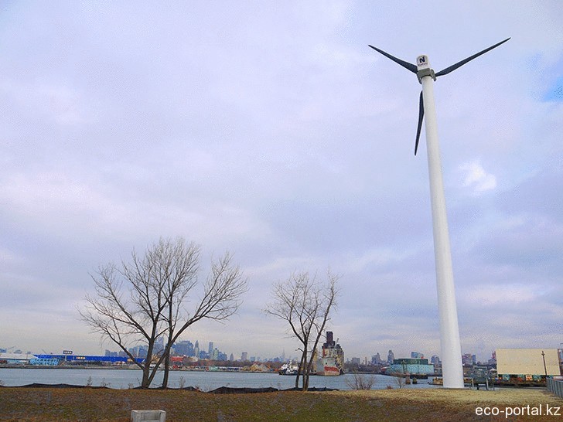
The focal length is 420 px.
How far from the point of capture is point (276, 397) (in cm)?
2103

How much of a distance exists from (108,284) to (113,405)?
12.0 meters

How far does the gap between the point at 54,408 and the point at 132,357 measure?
1112 centimetres

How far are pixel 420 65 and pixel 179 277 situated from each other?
946 inches

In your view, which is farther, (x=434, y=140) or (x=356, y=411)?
(x=434, y=140)

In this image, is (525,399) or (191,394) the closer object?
(525,399)

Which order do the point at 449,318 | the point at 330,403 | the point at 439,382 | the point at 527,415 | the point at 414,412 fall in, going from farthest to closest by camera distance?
the point at 439,382, the point at 449,318, the point at 330,403, the point at 414,412, the point at 527,415

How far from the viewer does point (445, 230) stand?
89.6 ft

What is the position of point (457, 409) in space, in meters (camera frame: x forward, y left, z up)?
(15.32, -6.49, -7.31)

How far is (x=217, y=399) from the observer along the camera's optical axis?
20.0 meters

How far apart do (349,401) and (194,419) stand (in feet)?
23.8

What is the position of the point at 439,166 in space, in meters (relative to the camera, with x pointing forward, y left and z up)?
(28.66, -10.91, 3.07)

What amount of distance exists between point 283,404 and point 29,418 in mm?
10566

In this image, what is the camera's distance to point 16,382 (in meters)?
62.3

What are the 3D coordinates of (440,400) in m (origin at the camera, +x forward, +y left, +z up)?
(17.88, -6.84, -8.17)

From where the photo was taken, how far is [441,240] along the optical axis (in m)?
27.1

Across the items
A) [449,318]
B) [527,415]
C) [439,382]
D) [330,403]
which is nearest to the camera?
[527,415]

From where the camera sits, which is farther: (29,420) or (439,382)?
(439,382)

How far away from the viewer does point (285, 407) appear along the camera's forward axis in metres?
19.3

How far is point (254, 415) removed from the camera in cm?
1808

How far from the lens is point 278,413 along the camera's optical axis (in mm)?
18453

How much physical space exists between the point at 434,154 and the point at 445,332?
11945 mm

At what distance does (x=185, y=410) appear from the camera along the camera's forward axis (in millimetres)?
17953
